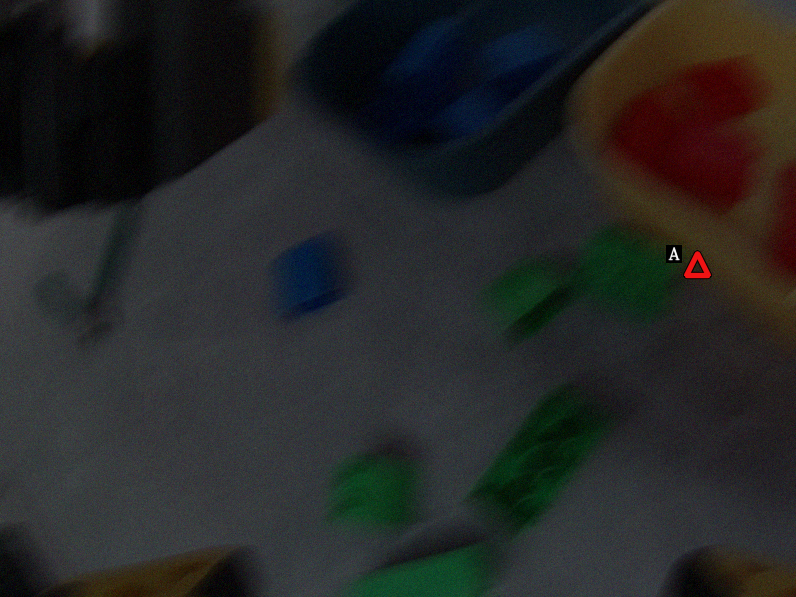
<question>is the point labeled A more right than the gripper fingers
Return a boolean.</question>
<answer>true</answer>
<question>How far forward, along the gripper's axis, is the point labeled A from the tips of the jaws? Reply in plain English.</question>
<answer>Along the tool axis, the point labeled A sits beyond the tool tip by 0.169 m.</answer>
